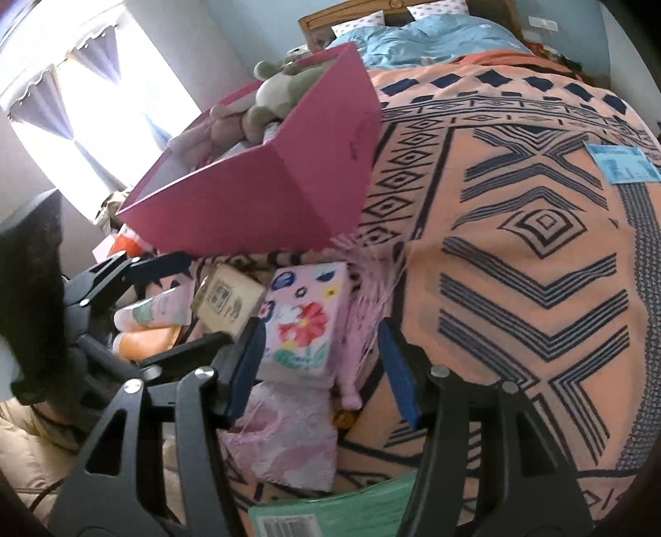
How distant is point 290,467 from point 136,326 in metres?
0.25

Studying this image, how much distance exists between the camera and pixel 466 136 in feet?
0.66

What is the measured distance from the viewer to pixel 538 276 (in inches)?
4.42

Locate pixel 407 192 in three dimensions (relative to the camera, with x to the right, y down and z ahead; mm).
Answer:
(72, -55, 197)

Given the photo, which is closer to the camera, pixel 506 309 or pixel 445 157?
pixel 506 309

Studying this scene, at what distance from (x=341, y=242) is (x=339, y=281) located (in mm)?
32

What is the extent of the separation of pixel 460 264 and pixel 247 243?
16.0cm

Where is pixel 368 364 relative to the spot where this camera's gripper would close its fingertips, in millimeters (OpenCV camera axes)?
(27, 26, 10)

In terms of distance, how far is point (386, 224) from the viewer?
0.19 metres

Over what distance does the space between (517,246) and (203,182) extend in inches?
7.90

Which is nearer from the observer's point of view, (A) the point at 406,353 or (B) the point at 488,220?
(A) the point at 406,353

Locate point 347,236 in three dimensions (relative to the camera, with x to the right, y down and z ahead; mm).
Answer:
(19, -16, 181)

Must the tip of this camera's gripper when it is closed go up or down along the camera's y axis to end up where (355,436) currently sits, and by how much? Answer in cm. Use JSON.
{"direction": "down", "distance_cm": 6.4}

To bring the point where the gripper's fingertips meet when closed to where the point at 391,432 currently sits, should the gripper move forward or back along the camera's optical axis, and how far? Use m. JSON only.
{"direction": "back", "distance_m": 0.018}

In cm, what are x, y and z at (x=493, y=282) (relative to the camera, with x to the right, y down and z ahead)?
(10.6, 1.4, 12.8)

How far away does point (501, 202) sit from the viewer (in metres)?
0.15

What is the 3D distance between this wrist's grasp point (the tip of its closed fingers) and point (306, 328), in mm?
10

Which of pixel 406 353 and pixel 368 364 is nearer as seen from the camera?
pixel 406 353

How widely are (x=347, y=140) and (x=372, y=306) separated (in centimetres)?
12.7

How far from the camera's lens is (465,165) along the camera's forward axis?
0.18 metres

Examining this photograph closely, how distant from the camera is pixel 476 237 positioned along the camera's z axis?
5.22 inches

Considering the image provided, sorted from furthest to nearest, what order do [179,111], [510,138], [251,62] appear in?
1. [251,62]
2. [179,111]
3. [510,138]

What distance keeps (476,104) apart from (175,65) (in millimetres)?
2678

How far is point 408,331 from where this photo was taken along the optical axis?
140 mm

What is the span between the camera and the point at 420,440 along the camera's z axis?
0.333ft

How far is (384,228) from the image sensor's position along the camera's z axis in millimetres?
188

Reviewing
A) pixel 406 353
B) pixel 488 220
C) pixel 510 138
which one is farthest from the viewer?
pixel 510 138
